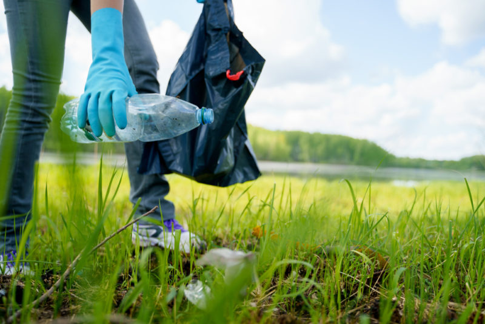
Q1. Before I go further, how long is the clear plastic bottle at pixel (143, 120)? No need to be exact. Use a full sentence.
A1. Lengthwise, the clear plastic bottle at pixel (143, 120) comes in at around 33 centimetres.

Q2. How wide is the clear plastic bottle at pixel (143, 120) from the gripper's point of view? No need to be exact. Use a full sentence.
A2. The span of the clear plastic bottle at pixel (143, 120) from edge to edge is 10 centimetres.

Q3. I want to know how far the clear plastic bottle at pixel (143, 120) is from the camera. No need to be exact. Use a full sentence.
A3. In camera coordinates, the clear plastic bottle at pixel (143, 120) has a depth of 83 centimetres.

